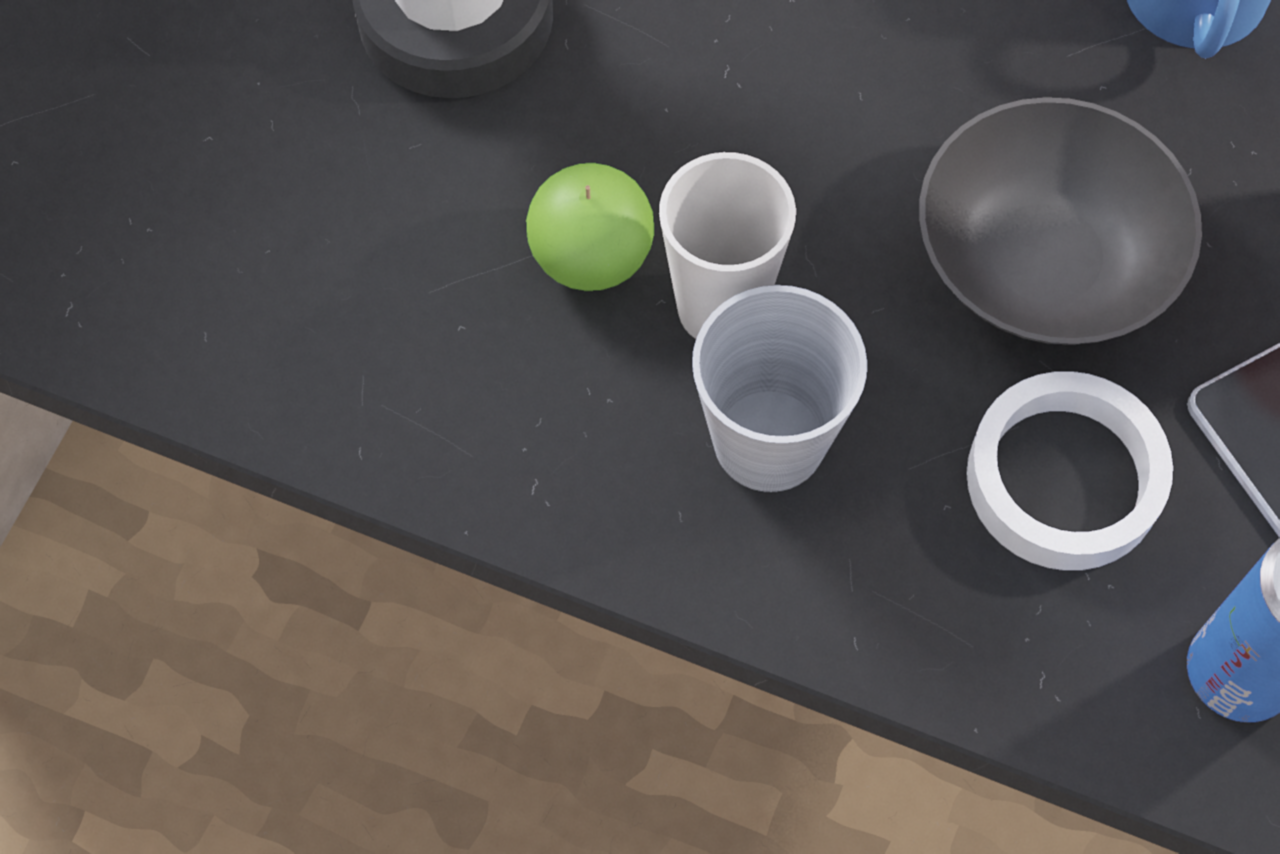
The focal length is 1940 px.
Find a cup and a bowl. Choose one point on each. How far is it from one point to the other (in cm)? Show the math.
Cup: at (777, 383), depth ~ 99.5 cm
Bowl: at (1060, 220), depth ~ 104.1 cm
Offset across the image ~ 17.8 cm
Depth offset = 104.1 - 99.5 = 4.6 cm
Distance = sqrt(offset across the image**2 + depth offset**2) = sqrt(17.8**2 + 4.6**2) = 18.4 cm
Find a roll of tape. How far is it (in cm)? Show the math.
Location: (1095, 406)
Edges: (979, 426), (1158, 515)
Span in pixels = sqrt((1158 - 979)**2 + (515 - 426)**2) = 200 px
Actual span ~ 9.7 cm
Depth = focal length * actual span / span in pixels = 1940 * 9.7 / 200 = 94.1 cm
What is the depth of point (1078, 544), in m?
0.95
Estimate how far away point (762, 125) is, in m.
1.07
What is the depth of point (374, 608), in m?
1.77
